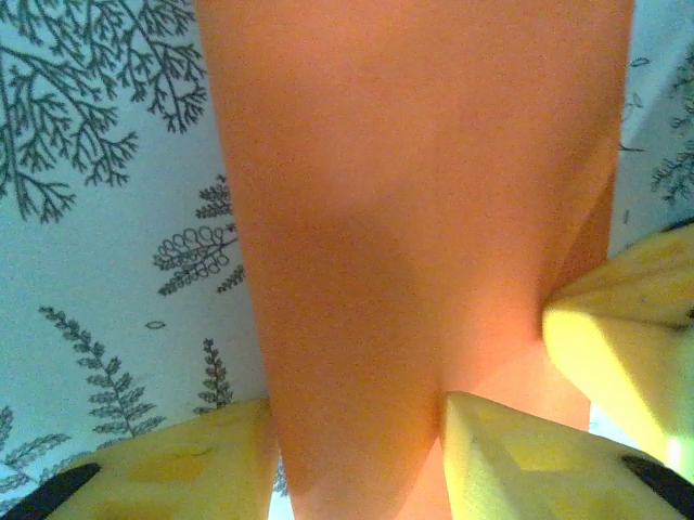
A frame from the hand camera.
> The spot at (201, 460) vs the spot at (489, 199): is the first one farther from the camera?
No
> Looking at this photo, what's the depth of the spot at (303, 439) in millimeters?
94
> the spot at (323, 220) further than 200 mm from cam
No
> which of the spot at (287, 147) and the spot at (548, 343) does the camera see from farther away
spot at (548, 343)
